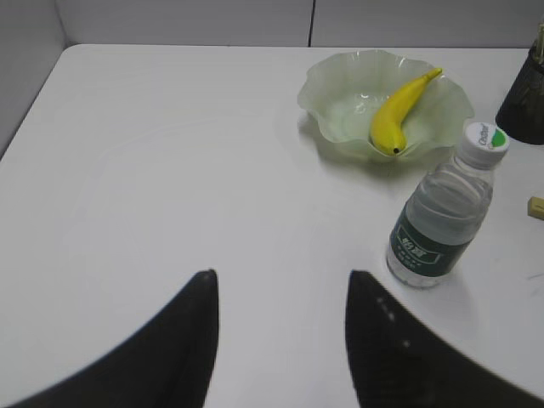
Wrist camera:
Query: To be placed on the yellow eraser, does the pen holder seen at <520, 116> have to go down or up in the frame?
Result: Down
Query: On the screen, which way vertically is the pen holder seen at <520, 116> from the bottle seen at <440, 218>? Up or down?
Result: Up
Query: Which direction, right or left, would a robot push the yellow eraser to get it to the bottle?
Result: Left
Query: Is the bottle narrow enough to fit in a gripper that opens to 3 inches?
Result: Yep
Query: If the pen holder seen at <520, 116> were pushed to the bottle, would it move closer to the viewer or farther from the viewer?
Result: Closer
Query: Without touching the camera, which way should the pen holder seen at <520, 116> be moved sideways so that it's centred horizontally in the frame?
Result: Left
